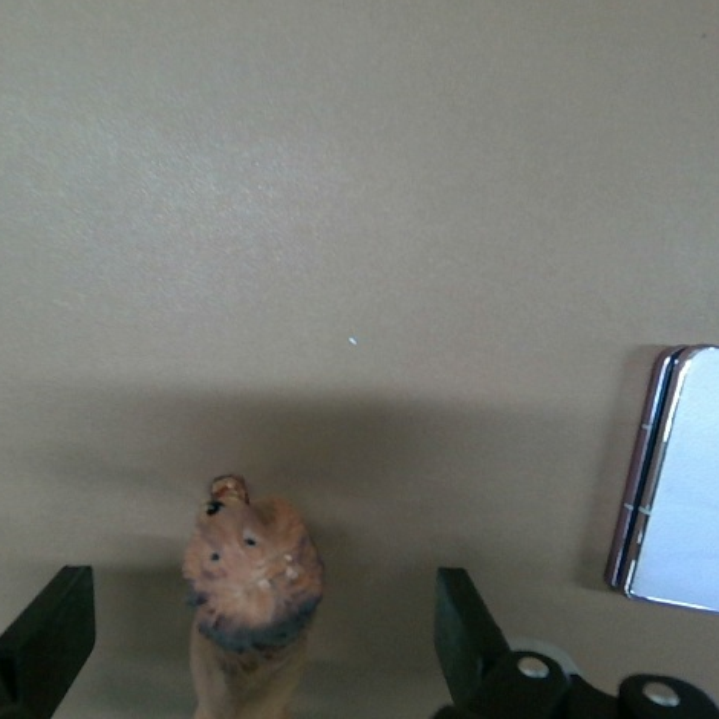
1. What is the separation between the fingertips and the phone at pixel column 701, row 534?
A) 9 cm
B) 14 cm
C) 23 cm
B
